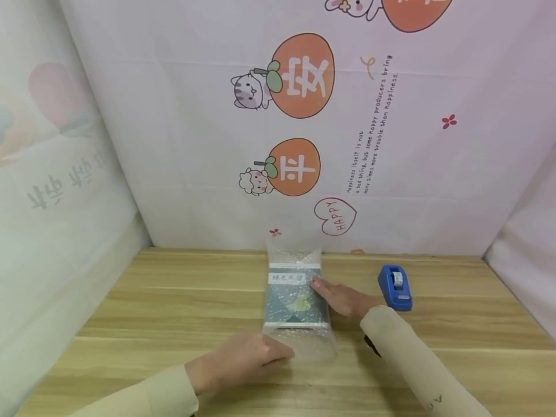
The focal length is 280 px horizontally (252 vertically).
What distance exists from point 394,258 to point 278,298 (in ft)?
1.269

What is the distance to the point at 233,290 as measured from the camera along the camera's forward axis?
0.678 meters

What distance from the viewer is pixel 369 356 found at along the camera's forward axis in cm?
53.3

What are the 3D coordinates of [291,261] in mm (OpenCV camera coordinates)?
(37, 162, 752)

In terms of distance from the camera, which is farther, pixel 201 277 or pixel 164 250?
pixel 164 250

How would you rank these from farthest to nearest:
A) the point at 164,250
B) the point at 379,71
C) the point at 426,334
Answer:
the point at 164,250
the point at 426,334
the point at 379,71

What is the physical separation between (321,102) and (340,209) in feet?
0.973

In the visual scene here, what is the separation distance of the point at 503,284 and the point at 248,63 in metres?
0.849

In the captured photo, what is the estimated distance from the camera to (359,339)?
56.7 cm

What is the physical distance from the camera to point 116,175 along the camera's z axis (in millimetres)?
692

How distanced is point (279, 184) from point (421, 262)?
19.56 inches

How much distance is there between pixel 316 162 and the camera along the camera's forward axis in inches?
24.78

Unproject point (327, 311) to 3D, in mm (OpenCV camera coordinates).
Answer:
(112, 261, 621)

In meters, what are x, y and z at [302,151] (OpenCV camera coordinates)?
(0.055, -0.142, 0.616)

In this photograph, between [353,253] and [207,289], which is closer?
[207,289]

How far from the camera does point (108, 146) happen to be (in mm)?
652

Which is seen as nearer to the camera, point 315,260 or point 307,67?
point 307,67

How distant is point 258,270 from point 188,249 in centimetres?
24.0

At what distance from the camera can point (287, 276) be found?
2.345 ft

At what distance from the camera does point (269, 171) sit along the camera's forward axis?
0.653m

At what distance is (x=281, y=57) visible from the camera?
20.06 inches

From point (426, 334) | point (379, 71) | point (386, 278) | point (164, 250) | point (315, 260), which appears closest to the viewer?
point (379, 71)

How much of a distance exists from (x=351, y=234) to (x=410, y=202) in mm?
181
